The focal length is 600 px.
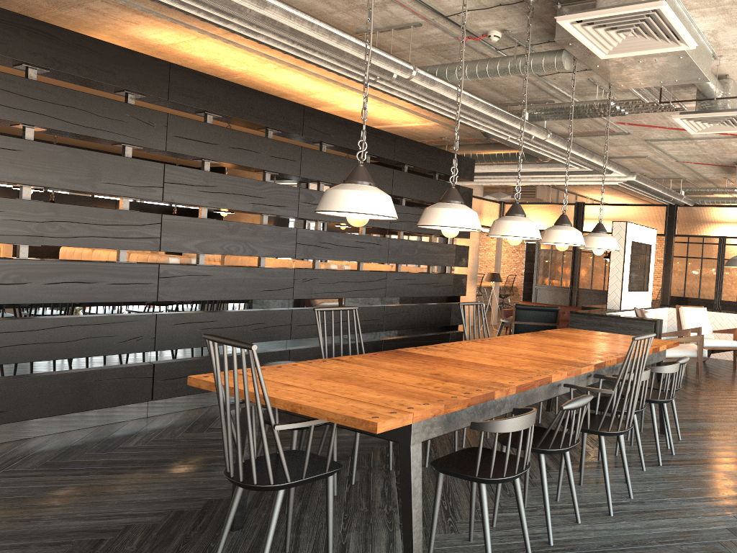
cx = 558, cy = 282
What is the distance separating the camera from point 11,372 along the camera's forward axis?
12.8 feet

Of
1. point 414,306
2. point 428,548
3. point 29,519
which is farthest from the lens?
point 414,306

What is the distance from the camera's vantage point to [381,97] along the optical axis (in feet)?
21.5

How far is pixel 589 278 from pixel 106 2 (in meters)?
10.1

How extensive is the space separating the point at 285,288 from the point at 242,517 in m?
3.07

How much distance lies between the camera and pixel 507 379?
3.10 meters

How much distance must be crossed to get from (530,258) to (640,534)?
1583 centimetres

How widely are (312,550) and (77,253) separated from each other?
469 centimetres

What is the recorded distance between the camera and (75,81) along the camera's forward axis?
421 cm

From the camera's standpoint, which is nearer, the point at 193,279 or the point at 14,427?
the point at 14,427

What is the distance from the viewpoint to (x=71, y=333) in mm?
4138

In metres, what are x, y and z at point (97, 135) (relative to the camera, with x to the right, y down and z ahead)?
(-3.22, -1.03, 4.19)

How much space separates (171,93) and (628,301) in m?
6.18

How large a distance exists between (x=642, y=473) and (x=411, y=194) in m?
4.37

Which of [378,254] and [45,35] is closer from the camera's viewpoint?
[45,35]

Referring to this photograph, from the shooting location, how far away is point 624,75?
4529 mm

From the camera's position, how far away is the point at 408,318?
7.13m

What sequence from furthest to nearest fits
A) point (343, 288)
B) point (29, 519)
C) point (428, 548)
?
point (343, 288), point (29, 519), point (428, 548)

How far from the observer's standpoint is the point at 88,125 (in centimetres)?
413

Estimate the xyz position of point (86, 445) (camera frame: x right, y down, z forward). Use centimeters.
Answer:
(-312, 108, 396)

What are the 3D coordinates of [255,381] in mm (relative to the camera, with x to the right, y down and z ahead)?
(-1133, 372, 2239)

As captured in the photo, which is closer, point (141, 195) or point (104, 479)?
point (104, 479)

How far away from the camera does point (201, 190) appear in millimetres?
4853
